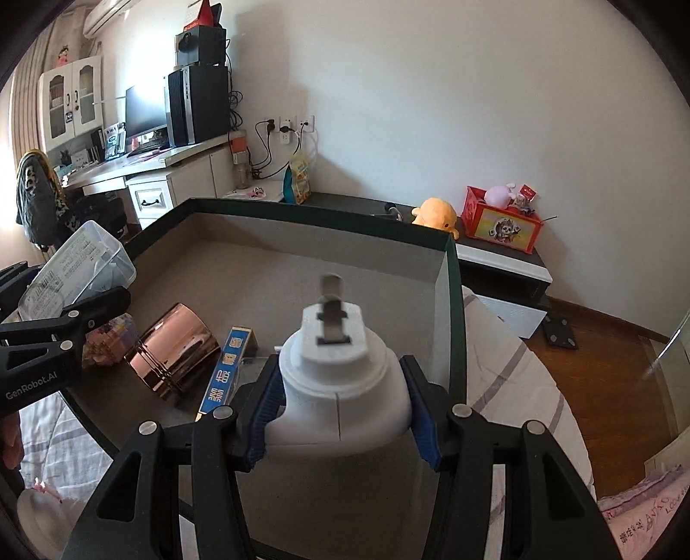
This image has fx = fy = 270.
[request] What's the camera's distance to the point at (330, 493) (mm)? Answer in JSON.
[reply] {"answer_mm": 110}
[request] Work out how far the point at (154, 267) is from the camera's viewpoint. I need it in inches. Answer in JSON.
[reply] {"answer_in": 8.7}
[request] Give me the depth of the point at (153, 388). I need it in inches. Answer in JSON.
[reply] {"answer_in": 4.6}
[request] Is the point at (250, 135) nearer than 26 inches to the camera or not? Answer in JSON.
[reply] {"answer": false}
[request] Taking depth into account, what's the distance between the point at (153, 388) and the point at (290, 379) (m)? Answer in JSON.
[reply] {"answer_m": 0.097}
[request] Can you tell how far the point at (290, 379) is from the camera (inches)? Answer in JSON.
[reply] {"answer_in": 3.4}
